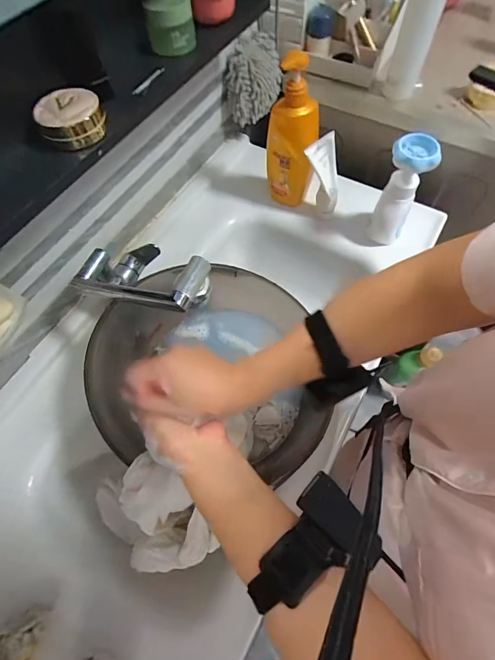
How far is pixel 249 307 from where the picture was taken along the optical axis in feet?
2.198

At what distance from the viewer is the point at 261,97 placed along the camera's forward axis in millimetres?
699

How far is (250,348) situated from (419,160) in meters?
0.410

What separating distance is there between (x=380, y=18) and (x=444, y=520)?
2.791 feet

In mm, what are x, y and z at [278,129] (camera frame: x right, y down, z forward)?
(54, -346, 597)

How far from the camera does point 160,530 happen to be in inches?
17.38

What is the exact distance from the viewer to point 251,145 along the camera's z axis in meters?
0.796

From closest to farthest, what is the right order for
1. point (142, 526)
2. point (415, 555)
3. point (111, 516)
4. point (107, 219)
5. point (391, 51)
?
point (415, 555)
point (142, 526)
point (111, 516)
point (107, 219)
point (391, 51)

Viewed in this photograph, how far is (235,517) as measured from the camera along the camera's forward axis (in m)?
0.284

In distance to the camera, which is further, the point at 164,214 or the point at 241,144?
the point at 241,144

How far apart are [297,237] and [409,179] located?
22.6 centimetres

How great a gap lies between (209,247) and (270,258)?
0.129m

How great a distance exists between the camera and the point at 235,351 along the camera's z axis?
65.3cm

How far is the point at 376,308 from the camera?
1.012ft

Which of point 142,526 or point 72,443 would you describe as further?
point 72,443

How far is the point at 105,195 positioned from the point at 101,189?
15 mm

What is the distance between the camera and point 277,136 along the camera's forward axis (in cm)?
61.0

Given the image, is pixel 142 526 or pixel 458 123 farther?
pixel 458 123

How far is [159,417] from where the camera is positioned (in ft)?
1.112

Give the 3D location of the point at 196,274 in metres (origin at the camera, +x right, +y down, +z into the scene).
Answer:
(-0.060, -0.066, 0.410)

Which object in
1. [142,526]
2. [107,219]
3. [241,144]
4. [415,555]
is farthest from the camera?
[241,144]

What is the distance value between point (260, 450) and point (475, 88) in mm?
766

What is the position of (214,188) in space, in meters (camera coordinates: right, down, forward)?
(-0.073, -0.308, 0.752)
